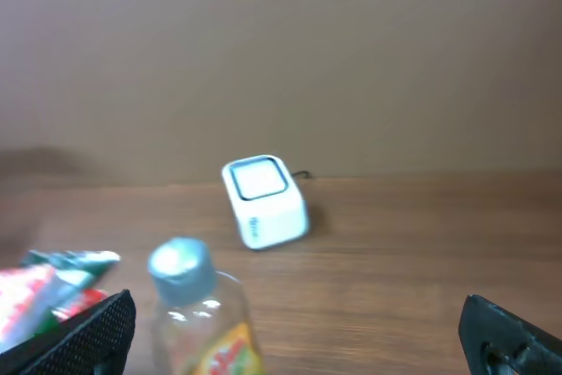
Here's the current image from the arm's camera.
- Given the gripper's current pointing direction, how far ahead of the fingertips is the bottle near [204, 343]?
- 5.8 cm
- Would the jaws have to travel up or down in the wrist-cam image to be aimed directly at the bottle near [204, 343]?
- down
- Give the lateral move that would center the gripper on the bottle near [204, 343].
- 5.1 cm to the left
